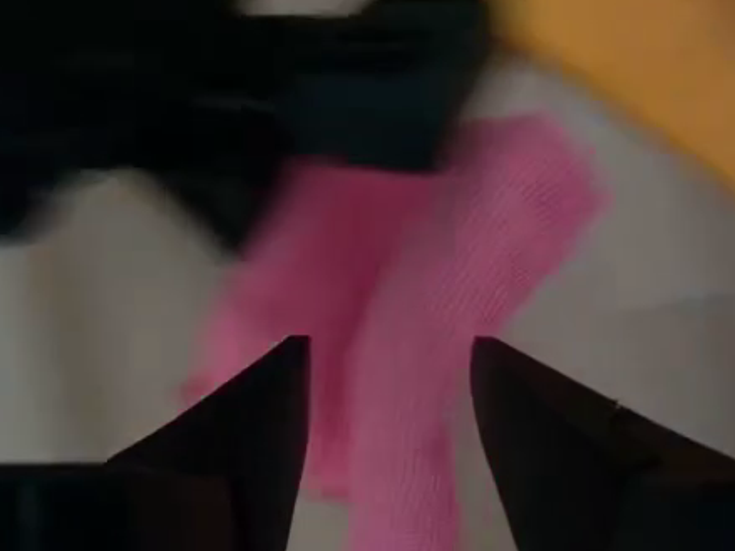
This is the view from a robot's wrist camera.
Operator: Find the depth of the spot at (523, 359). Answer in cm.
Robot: 9.3 centimeters
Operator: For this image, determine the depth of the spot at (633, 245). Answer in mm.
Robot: 215 millimeters
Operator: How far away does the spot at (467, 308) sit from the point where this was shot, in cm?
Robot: 21.1 centimeters
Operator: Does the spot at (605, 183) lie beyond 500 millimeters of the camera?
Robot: Nope
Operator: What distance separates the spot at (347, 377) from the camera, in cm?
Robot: 20.8 centimeters
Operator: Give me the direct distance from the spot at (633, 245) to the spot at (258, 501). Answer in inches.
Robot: 7.6 inches
